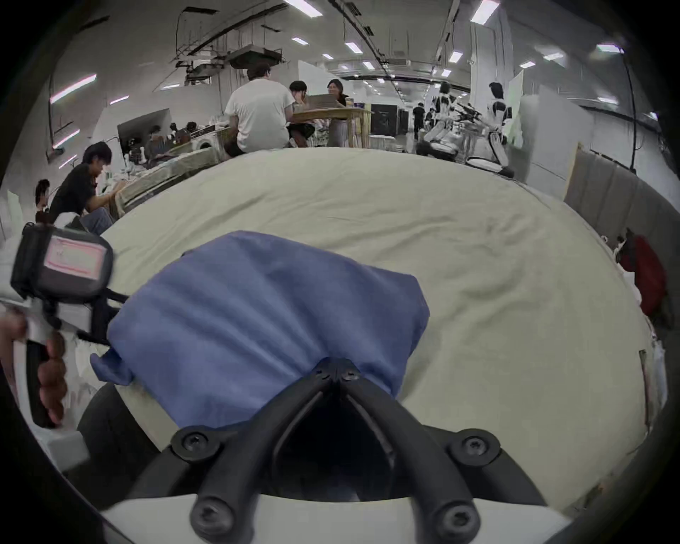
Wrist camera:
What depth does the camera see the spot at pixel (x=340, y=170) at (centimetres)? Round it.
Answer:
About 53 cm from the camera.
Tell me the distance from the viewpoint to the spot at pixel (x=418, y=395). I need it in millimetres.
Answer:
120 mm.
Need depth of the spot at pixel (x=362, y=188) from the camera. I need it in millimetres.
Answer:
Its depth is about 406 mm.
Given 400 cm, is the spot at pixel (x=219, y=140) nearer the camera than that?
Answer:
Yes.
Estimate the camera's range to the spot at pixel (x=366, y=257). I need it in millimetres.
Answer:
The depth is 228 mm.
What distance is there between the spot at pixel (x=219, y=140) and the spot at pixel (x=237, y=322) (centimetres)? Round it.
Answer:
Looks like 274 cm.
